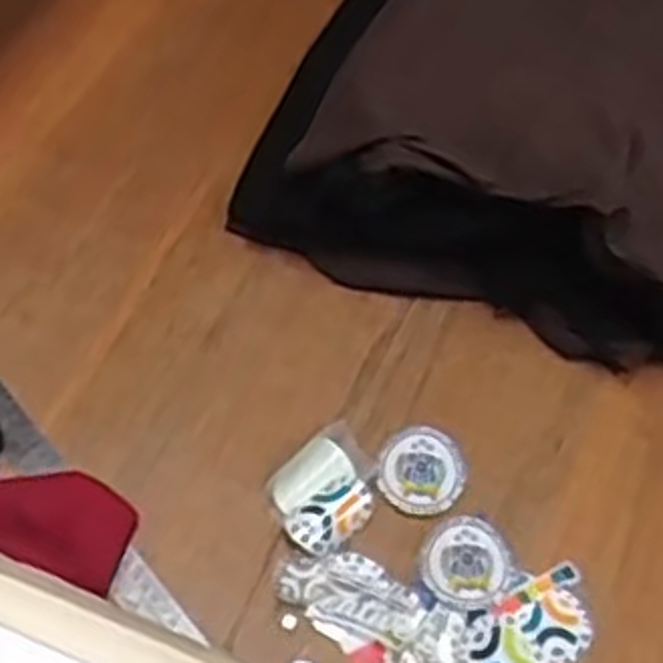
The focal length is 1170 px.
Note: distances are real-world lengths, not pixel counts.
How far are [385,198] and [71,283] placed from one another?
0.810 ft

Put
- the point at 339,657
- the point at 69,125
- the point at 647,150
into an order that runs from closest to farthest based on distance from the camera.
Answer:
the point at 339,657 < the point at 647,150 < the point at 69,125

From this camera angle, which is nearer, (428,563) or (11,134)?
(428,563)

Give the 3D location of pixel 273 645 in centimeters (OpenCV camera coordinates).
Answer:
(-3.6, 19.7, 75.8)

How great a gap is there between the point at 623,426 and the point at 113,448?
1.186ft

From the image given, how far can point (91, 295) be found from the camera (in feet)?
2.911

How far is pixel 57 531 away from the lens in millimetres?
769

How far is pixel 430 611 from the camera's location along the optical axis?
0.762m

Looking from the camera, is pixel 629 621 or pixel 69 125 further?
pixel 69 125

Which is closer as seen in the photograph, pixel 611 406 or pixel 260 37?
pixel 611 406

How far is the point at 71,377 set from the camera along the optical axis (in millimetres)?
841

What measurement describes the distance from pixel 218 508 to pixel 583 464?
0.256 m

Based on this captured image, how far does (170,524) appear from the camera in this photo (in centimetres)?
78.4

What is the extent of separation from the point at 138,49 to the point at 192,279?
0.818 ft

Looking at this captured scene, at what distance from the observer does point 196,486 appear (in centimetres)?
80.0

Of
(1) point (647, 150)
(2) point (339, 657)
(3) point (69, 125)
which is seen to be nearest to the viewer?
(2) point (339, 657)

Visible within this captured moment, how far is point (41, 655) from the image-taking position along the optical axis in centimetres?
57.3

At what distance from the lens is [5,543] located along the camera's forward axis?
75.8 centimetres

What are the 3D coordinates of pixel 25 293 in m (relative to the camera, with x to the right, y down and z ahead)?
(-0.229, -0.029, 0.885)

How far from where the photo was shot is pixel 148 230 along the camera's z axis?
0.916 m

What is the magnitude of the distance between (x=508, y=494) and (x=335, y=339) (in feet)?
0.563

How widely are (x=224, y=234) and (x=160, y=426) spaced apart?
0.170 meters

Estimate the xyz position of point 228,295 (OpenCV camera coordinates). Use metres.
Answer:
(-0.078, -0.028, 0.892)
